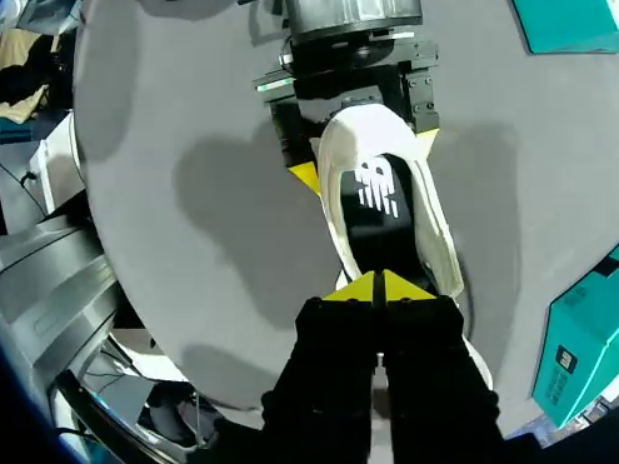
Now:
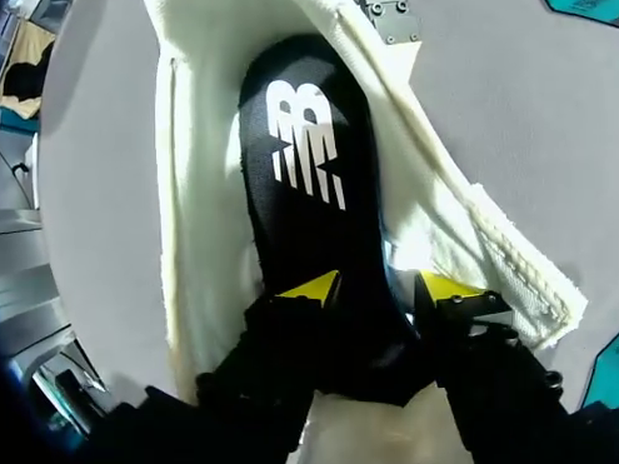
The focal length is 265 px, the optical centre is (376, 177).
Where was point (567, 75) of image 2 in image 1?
[532, 108]
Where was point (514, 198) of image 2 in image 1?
[484, 196]
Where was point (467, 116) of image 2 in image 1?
[457, 148]
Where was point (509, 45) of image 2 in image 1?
[491, 92]
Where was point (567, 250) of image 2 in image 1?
[519, 227]
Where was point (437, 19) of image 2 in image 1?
[443, 77]
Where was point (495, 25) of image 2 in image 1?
[483, 76]
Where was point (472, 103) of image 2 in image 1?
[461, 139]
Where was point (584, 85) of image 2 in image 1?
[546, 113]
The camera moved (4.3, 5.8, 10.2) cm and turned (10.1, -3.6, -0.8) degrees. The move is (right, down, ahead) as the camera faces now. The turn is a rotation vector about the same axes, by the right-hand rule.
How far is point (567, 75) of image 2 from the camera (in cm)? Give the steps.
Match in image 1: (532, 108)
Lens distortion: too large to triangulate
Estimated depth ~ 18.2 cm
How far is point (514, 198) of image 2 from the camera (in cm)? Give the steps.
Match in image 1: (484, 196)
Lens distortion: too large to triangulate
Estimated depth ~ 16.8 cm
